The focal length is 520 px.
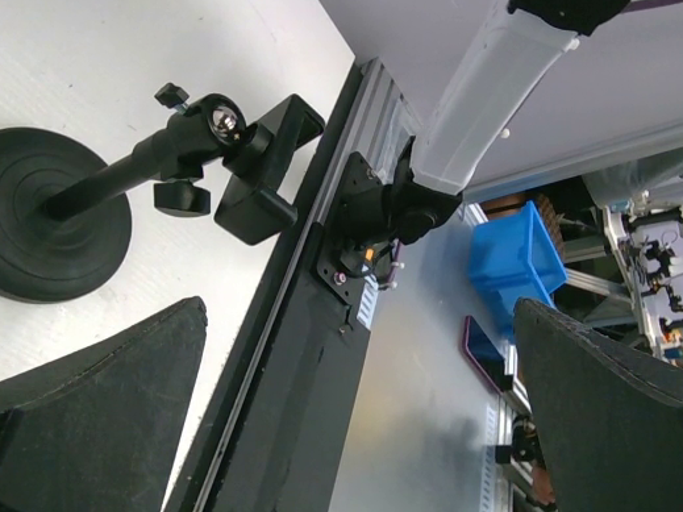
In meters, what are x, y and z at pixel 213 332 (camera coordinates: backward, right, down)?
(-0.424, -0.103, 0.062)

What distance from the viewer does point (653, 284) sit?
116.15 inches

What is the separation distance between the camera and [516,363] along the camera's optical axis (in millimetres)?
962

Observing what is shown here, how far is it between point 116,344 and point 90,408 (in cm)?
2.0

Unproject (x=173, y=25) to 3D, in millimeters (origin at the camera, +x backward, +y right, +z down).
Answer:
(-456, -148, -203)

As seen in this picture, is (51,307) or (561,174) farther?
(561,174)

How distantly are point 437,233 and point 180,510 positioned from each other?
0.56m

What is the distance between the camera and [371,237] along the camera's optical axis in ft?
1.87

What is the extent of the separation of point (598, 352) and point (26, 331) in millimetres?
322

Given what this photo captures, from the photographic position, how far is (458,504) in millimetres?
686

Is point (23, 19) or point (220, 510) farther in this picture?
point (220, 510)

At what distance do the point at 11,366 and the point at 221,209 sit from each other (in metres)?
0.17

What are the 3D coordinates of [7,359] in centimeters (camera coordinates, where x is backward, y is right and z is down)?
(-30.2, -19.1, 6.0)

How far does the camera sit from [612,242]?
232.7cm

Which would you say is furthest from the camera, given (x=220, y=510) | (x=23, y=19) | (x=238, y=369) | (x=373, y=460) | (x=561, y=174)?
(x=561, y=174)

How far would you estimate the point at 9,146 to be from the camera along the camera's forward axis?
0.31 m

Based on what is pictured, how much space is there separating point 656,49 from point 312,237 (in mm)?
535

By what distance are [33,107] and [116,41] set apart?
0.10m

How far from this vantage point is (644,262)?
10.764 ft

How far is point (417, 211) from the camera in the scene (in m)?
0.50

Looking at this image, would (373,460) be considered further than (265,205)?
Yes

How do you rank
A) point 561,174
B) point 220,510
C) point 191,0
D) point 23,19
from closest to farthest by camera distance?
point 23,19, point 220,510, point 191,0, point 561,174

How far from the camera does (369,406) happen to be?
57.1 centimetres
